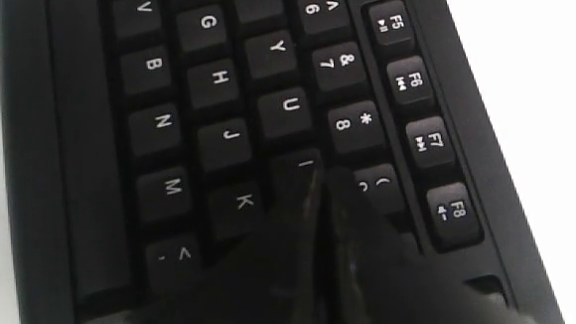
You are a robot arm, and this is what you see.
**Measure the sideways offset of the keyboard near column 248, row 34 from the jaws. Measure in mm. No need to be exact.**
22 millimetres to the left

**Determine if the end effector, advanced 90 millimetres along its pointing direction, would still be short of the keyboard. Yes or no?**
no

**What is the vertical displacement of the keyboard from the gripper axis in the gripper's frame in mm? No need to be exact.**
37 millimetres up

